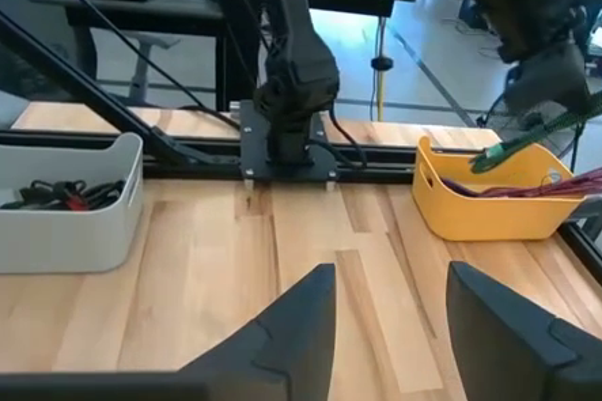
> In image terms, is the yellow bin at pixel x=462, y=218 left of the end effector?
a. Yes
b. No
b. No
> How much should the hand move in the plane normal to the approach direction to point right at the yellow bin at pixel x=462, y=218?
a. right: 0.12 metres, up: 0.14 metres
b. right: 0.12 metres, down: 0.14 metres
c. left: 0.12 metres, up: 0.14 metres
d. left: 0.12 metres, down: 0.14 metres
b. right: 0.12 metres, down: 0.14 metres
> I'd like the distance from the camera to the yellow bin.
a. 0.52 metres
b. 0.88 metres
a. 0.52 metres
